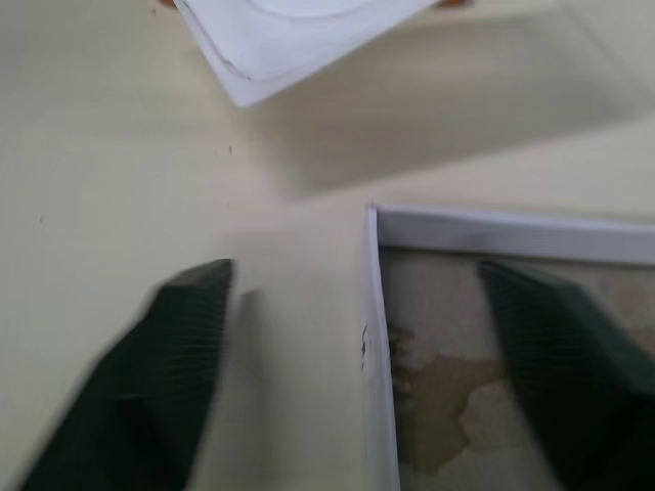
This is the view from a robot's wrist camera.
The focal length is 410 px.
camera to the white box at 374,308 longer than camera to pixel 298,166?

No

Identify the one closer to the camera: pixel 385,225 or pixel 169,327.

Pixel 169,327 is nearer the lens.

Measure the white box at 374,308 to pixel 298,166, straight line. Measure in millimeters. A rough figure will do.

Approximately 53 millimetres.

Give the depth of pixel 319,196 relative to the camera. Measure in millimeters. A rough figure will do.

Pixel 319,196 sits about 120 millimetres away.

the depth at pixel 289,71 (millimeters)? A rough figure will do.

Roughly 98 millimetres.

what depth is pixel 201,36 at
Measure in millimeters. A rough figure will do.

Somewhere near 105 millimetres.

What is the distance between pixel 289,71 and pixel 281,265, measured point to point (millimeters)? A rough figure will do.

Straight line: 49 millimetres.

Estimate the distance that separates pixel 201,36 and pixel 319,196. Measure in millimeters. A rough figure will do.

My estimate is 53 millimetres.

